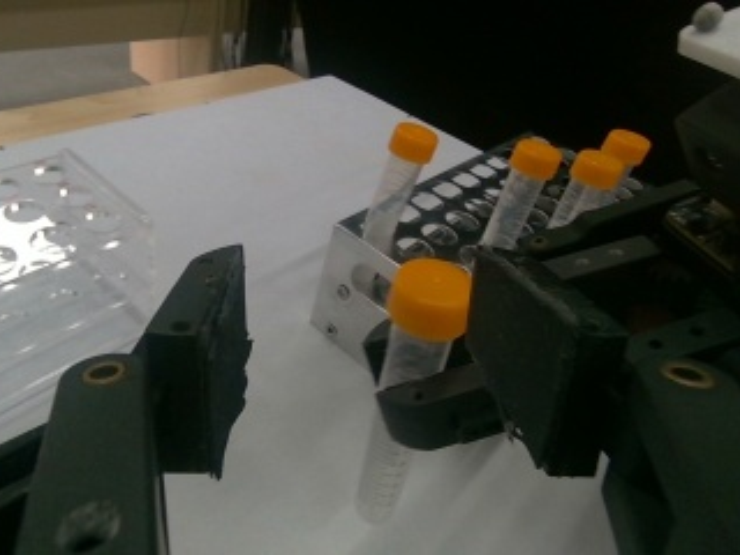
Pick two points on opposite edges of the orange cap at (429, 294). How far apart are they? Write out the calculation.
Actual size ≈ 2.3 cm
Edge pixels: (422, 339), (435, 259)
Size in pixels = √((435 − 422)² + (339 − 259)²) = 81 px
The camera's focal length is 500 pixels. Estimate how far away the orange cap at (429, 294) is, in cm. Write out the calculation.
Depth = focal length × actual size / size in pixels = 500 × 2.3 / 81 = 14.2 cm
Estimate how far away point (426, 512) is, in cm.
22.5
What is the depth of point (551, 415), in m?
0.072
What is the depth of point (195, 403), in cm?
7.7
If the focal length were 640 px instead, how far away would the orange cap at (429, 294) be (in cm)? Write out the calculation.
Depth = focal length × actual size / size in pixels = 640 × 2.3 / 81 = 18.2 cm
